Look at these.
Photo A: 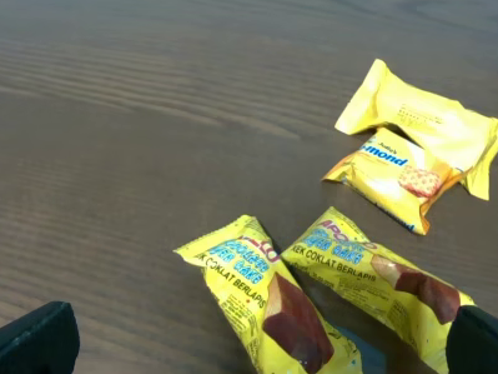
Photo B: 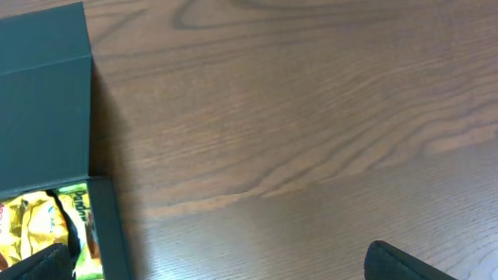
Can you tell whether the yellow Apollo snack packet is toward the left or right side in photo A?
right
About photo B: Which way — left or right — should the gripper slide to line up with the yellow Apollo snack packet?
left
